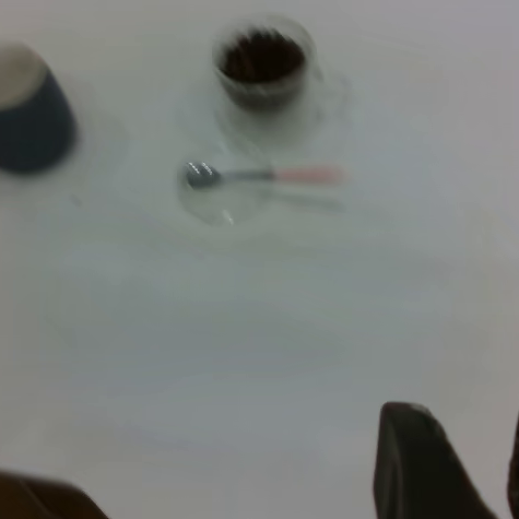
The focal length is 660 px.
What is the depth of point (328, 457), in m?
0.46
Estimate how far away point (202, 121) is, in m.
0.62
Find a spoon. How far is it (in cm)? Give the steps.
Location: (201, 175)
Opposite edges: (183, 175), (342, 175)
Size in pixels = 342 − 183 = 159 px
True size ≈ 14.0 cm
Depth = focal length × true size ÷ size in pixels = 660 × 14.0 ÷ 159 = 58.1 cm
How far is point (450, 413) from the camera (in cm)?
46.8
